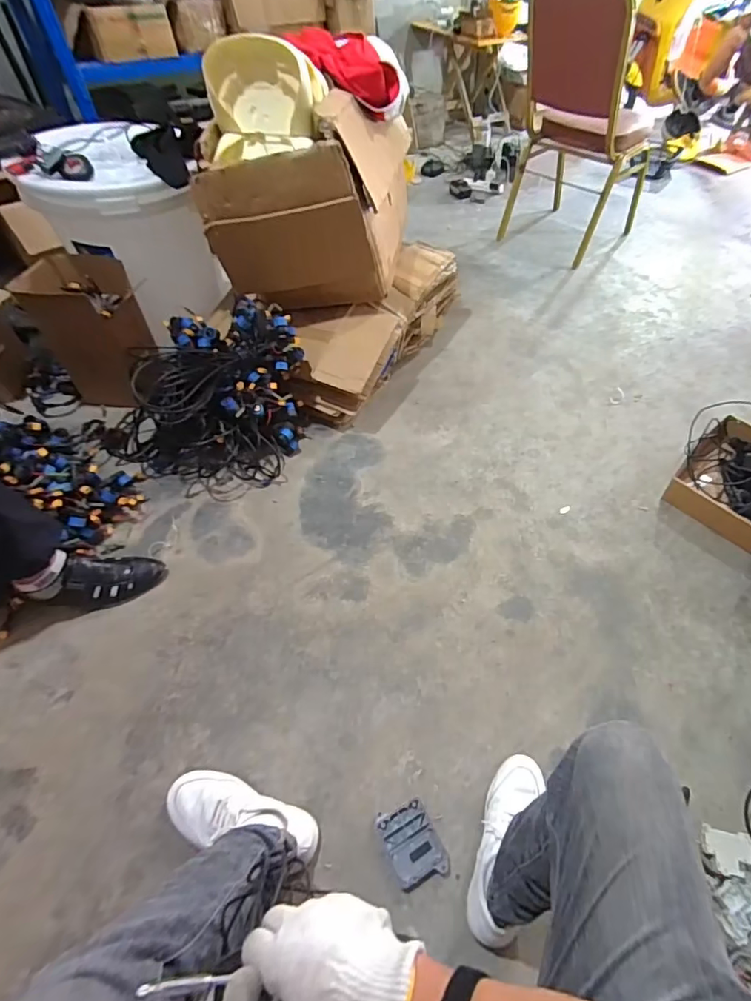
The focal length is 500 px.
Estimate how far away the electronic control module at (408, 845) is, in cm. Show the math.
Endpoints: (412, 799), (447, 877)
True size ≈ 14.2 cm
Size in the image = √((447 - 412)² + (877 - 799)²) = 85 px
Distance = focal length × true size / size in the image = 500 × 14.2 / 85 = 83.5 cm
